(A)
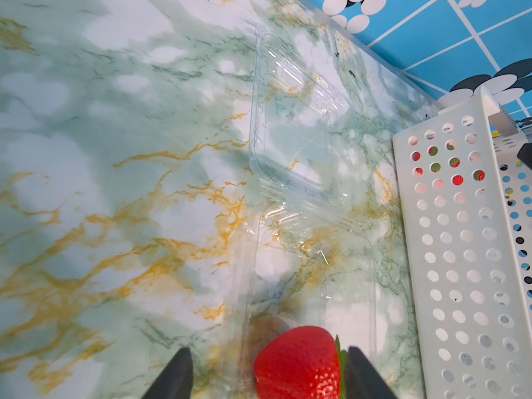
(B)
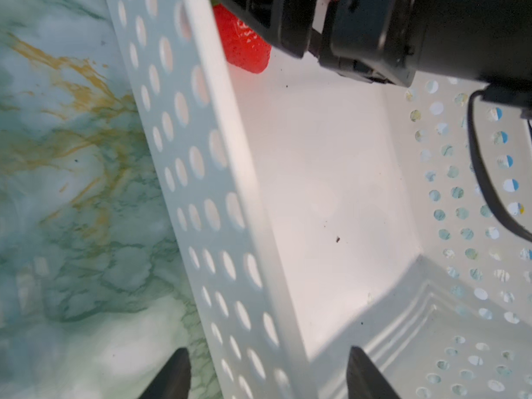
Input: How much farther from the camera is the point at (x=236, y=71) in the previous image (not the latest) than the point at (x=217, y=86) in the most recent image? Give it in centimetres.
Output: 11.1 centimeters
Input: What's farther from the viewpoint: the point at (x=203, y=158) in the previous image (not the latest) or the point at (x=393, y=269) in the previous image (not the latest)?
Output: the point at (x=393, y=269) in the previous image (not the latest)
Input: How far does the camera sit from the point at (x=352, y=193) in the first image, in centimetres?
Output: 24.0 centimeters
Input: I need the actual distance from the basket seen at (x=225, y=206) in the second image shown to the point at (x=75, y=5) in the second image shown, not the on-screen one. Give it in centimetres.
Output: 10.5 centimeters
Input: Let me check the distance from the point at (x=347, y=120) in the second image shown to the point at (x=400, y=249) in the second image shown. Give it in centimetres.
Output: 10.4 centimeters
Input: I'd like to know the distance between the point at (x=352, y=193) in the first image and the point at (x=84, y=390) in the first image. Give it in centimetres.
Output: 20.5 centimeters
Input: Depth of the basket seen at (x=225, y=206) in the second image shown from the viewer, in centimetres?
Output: 7.8 centimeters
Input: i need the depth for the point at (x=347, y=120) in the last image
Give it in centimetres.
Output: 20.9 centimeters
